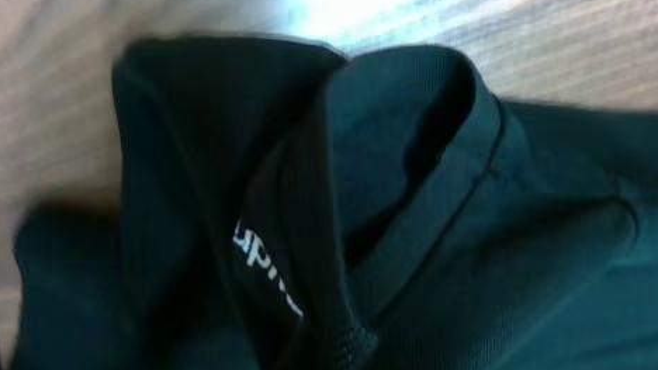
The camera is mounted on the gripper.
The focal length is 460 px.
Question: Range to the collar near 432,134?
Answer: 0.209 m

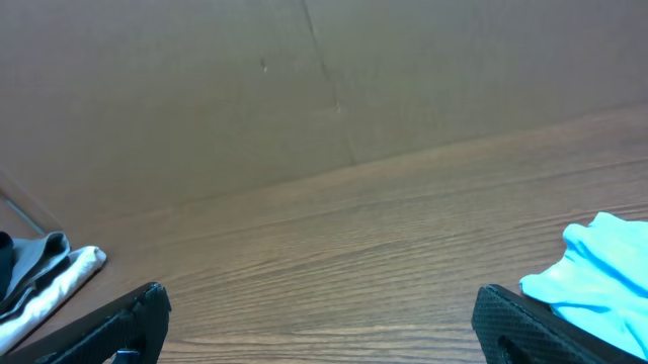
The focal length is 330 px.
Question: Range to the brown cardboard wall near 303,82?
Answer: 0.576 m

